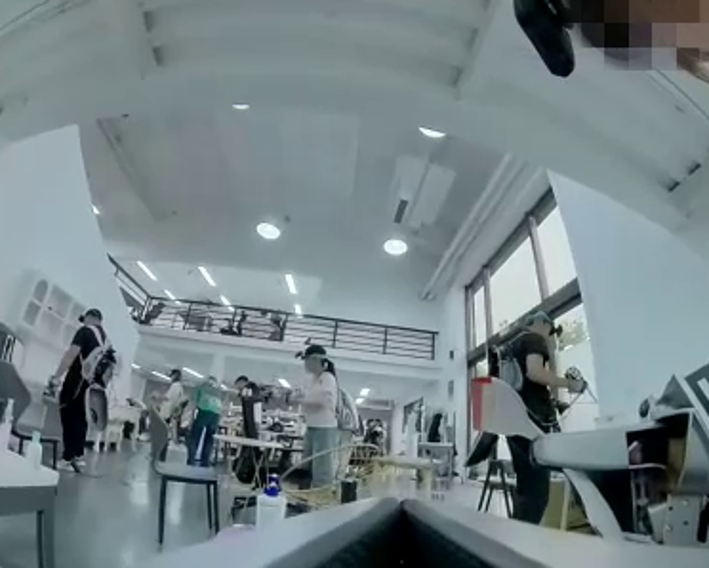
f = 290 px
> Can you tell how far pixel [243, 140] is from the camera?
Approx. 5.32 m
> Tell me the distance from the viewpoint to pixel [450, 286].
Approx. 6.56 m
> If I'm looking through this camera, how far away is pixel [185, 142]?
Approx. 5.30 m
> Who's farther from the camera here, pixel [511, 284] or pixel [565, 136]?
Pixel [511, 284]
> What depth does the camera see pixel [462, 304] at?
Approx. 6.18 m
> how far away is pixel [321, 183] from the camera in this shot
Approx. 6.06 m
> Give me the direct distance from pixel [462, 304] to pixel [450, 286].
Approx. 0.56 m
